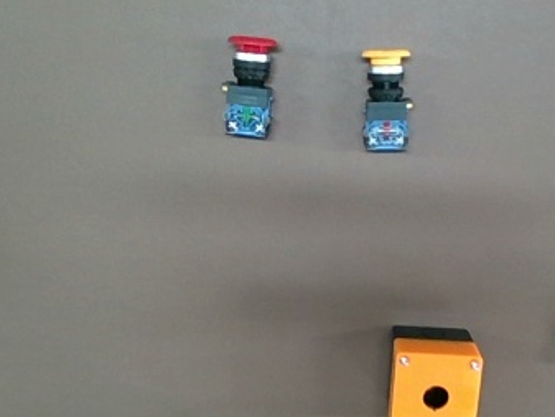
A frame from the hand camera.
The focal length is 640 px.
Find the real distance, not the image one, between the point at <12, 160> and the point at <272, 18>.
254 mm

Find the real distance, not the image one, between the point at <312, 246> and the point at <419, 53>.
188 mm

Find the real distance, not the image one, between the point at <541, 231> and the point at <191, 305>.
320 mm

If I'm looking through this camera, how far away is the point at <387, 131>?
511 mm

distance camera the point at <272, 18>
530 mm

Give the depth of the point at <12, 160> relative to the camera.
580 mm

